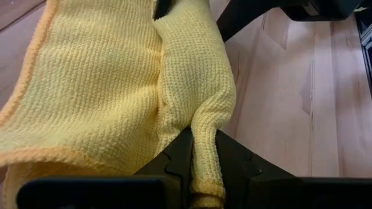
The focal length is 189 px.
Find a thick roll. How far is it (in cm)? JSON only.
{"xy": [192, 70], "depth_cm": 10.5}
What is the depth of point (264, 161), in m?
0.069
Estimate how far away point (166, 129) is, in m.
0.095
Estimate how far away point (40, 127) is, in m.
0.077
